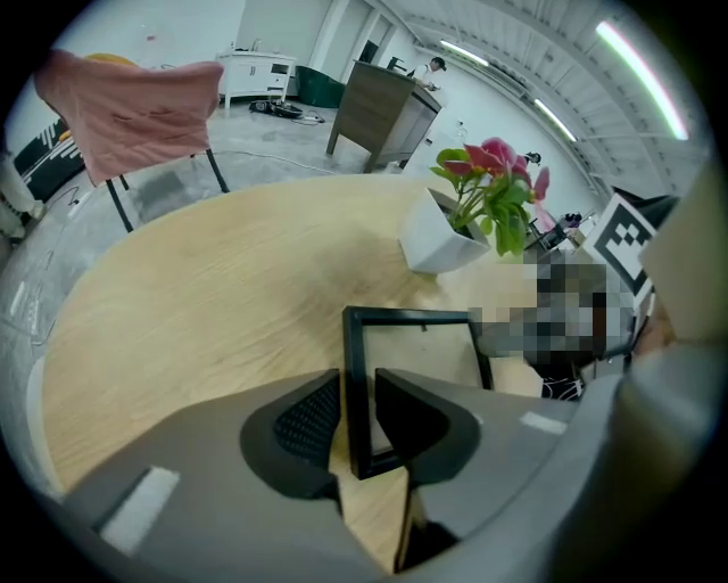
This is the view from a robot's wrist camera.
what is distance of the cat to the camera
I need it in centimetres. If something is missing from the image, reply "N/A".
N/A
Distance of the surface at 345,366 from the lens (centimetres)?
11.4 cm
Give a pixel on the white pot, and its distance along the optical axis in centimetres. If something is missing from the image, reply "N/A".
435,241, 14.6 cm
